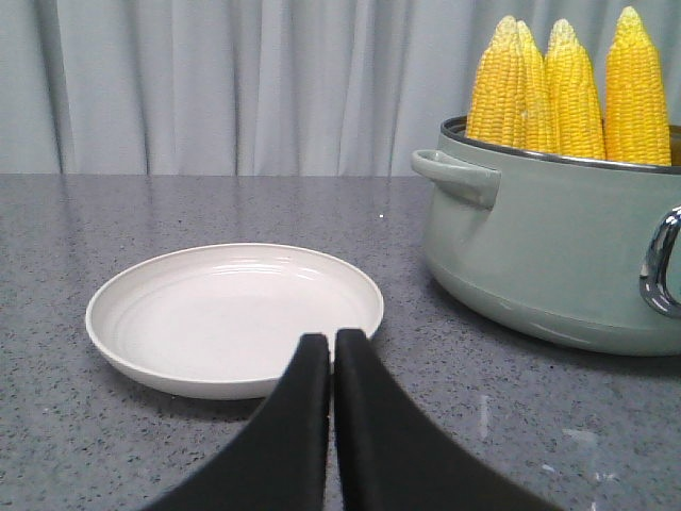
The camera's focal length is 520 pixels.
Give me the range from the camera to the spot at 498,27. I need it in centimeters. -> Approximately 44.4cm.
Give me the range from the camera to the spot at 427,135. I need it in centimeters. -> Approximately 82.8cm.
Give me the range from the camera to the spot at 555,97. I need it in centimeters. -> Approximately 47.0cm.
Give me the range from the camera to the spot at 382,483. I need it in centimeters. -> Approximately 6.4cm.
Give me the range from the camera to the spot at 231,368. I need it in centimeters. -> Approximately 32.1cm.
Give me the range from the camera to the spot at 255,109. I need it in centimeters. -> Approximately 79.1cm.
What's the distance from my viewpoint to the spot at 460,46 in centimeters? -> Approximately 78.0cm.
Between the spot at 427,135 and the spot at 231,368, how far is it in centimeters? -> Approximately 59.8cm.
